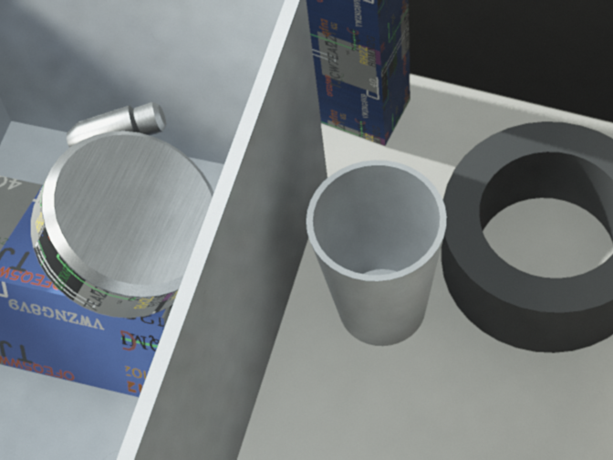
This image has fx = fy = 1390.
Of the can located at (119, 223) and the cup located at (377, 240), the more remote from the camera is the cup.
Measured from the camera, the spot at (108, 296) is 25 in away.
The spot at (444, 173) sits 31 in from the camera.
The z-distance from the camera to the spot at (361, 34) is 28 in.
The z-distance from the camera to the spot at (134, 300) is 25 in.
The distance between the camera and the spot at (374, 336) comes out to 29 in.
